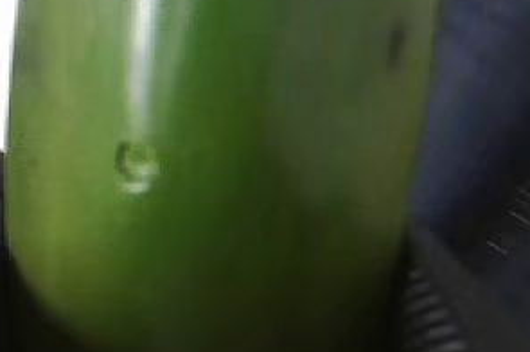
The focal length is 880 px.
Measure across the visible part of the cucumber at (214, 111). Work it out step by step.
True span ~ 4.4 cm
Edges: (13, 89), (418, 134)
Span in the image = sqrt((418 - 13)**2 + (134 - 89)**2) = 407 px
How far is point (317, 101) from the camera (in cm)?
8.2
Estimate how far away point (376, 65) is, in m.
0.085
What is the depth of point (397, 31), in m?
0.087
